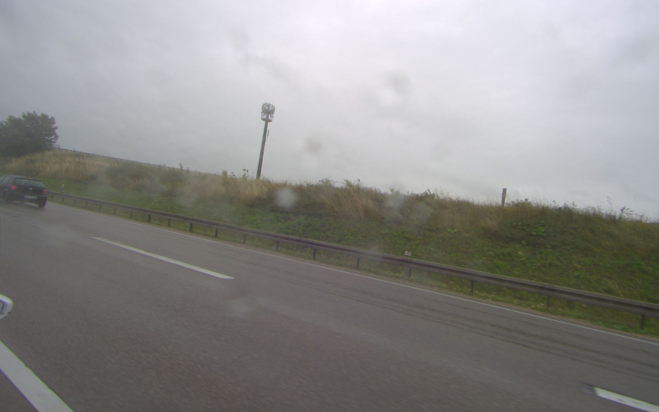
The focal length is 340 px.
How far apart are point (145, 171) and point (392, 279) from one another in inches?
1170

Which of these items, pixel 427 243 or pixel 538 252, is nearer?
pixel 538 252

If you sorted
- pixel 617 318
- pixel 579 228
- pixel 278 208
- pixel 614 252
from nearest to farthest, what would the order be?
pixel 617 318 → pixel 614 252 → pixel 579 228 → pixel 278 208

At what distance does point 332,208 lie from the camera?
1895 cm

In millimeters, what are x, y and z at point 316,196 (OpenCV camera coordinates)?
(-861, -1107, 20306)

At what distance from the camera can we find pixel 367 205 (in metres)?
18.3

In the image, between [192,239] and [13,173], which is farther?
[13,173]

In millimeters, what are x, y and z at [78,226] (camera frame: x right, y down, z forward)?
(-9123, 379, 12224)

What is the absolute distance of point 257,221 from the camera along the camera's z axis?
19225 millimetres

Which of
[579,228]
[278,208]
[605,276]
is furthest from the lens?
[278,208]

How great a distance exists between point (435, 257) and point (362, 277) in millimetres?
5483

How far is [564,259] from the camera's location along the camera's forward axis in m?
12.4

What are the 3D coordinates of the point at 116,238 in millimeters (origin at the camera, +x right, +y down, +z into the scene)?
(-6647, 704, 10518)

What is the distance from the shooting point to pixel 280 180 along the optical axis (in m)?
24.4

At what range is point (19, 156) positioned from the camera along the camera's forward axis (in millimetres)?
54442

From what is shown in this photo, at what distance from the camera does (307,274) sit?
876 cm

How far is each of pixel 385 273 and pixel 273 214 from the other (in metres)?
10.0

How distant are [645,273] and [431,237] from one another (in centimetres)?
711

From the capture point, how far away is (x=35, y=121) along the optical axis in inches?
2128

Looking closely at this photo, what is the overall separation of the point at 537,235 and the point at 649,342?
299 inches

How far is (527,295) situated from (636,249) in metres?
4.82

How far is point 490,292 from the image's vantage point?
11598 mm

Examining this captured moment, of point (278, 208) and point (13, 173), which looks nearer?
point (278, 208)
